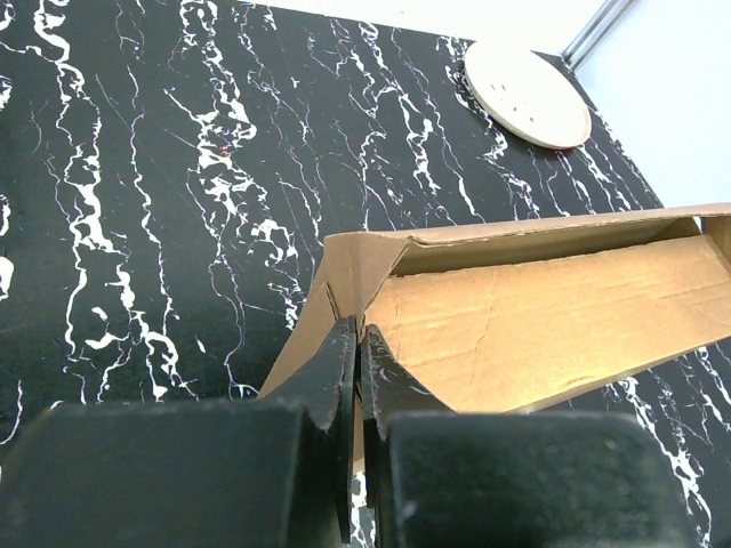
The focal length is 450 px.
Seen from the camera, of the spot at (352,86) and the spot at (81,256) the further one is the spot at (352,86).
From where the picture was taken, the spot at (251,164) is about 0.40 m away.
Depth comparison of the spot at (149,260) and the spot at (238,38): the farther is the spot at (238,38).
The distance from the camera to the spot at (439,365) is 0.17 m.
